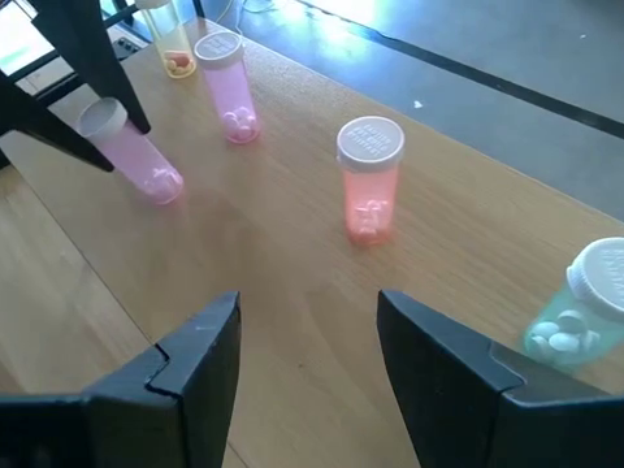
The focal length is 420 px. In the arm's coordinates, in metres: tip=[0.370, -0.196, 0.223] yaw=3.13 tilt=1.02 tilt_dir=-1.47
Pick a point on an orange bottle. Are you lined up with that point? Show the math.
Orange bottle: pixel (369, 178)
Spot straight below the gripper: (339, 398)
Gap right in the picture ≈ 0.022 m
Gap up in the picture ≈ 0.070 m
Picture right, in the arm's axes = (cos(yaw), sin(yaw)) = (cos(3.13), sin(3.13)) = (-1.000, 0.012)
Picture up, in the arm's axes = (-sin(yaw), cos(yaw)) = (-0.012, -1.000)
Move = gap right × picture right + gap up × picture up = 0.022 × (-1.000, 0.012) + 0.070 × (-0.012, -1.000) = (-0.023, -0.070) m
Goal = tip + move = (0.370, -0.196) + (-0.023, -0.070) = (0.347, -0.266) m
Length of the move = √((-0.023)² + (-0.070)²) = 0.074 m
Lined up (within 0.02 m)? 0.074 ≥ 0.02, so no
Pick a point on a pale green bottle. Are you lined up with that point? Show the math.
Pale green bottle: pixel (599, 308)
Spot straight below the gripper: (339, 398)
Gap right in the picture ≈ 0.079 m
Gap up in the picture ≈ 0.004 m
Picture right, in the arm's axes = (cos(yaw), sin(yaw)) = (cos(3.13), sin(3.13)) = (-1.000, 0.012)
Picture up, in the arm's axes = (-sin(yaw), cos(yaw)) = (-0.012, -1.000)
Move = gap right × picture right + gap up × picture up = 0.079 × (-1.000, 0.012) + 0.004 × (-0.012, -1.000) = (-0.079, -0.003) m
Goal = tip + move = (0.370, -0.196) + (-0.079, -0.003) = (0.291, -0.199) m
Length of the move = √((-0.079)² + (-0.003)²) = 0.079 m
Lined up (within 0.02 m)? 0.079 ≥ 0.02, so no
